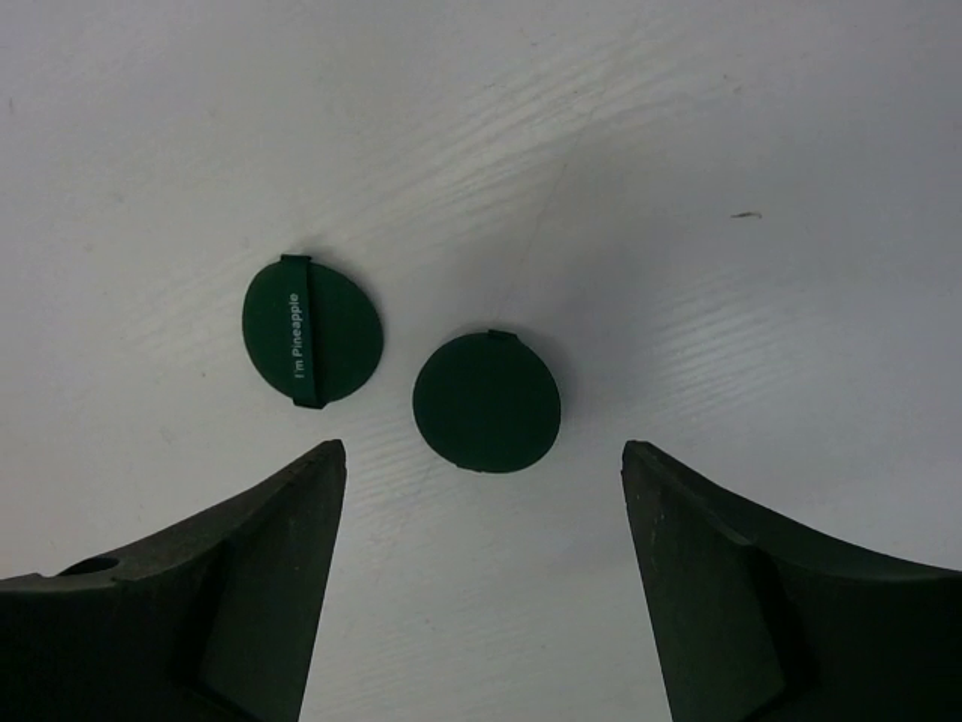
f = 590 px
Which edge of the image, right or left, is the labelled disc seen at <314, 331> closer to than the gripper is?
left
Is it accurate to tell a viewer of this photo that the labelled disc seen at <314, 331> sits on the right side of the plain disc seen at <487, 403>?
no
